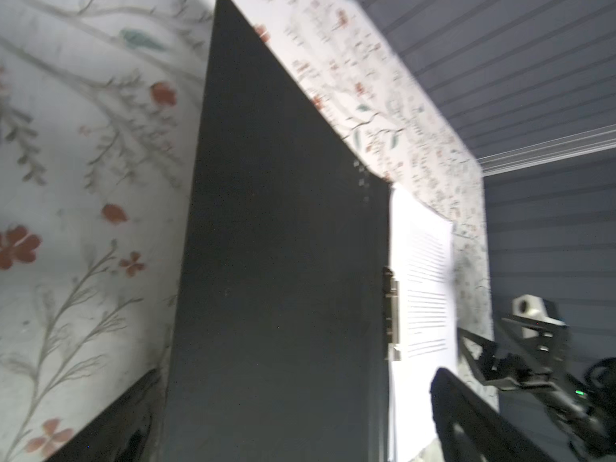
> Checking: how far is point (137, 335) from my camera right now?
around 136 mm
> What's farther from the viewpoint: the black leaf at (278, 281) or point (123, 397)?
the black leaf at (278, 281)
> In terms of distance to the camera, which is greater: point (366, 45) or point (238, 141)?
point (366, 45)
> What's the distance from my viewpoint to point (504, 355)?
around 483 mm
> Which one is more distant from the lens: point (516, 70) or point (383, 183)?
point (516, 70)
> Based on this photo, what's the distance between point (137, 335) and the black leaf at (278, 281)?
around 84 mm
